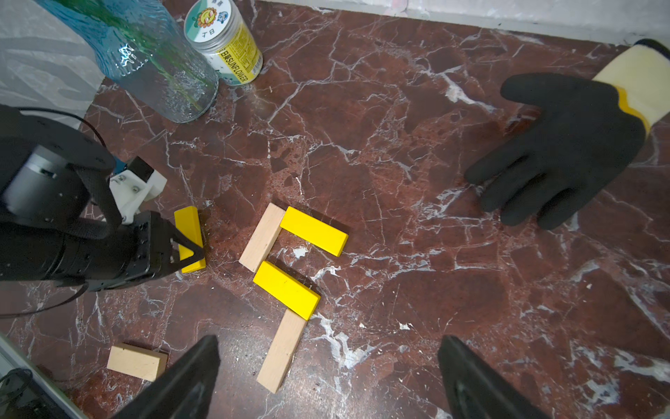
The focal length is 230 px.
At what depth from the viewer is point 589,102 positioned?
0.26 m

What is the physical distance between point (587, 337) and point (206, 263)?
1.542 ft

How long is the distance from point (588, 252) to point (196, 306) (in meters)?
0.50

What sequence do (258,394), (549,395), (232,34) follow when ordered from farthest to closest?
1. (232,34)
2. (258,394)
3. (549,395)

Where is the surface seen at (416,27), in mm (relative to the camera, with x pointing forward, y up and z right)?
(357, 259, 135)

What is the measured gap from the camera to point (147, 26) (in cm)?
31.0

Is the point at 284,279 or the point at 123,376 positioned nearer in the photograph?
the point at 284,279

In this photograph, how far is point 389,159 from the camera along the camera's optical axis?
0.33 meters

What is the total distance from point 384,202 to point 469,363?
24.9cm

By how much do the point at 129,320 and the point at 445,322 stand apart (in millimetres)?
460

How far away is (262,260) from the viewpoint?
1.070 ft

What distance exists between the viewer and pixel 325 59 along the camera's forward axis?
0.38 metres

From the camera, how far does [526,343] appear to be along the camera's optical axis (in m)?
0.25

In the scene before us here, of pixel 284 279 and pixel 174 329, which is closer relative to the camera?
pixel 284 279

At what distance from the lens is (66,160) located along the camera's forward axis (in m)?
0.17

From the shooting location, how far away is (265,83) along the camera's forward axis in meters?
0.40

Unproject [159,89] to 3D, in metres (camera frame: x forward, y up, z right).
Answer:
(0.350, 0.167, -0.250)
